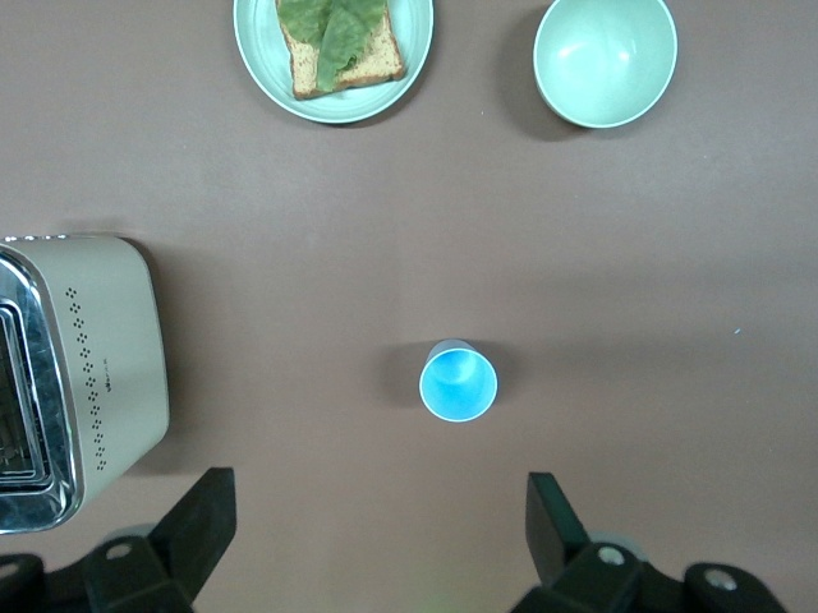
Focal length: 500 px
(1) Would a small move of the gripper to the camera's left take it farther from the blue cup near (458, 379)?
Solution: yes
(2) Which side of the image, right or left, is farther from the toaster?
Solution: right
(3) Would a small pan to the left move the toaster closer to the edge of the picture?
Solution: no
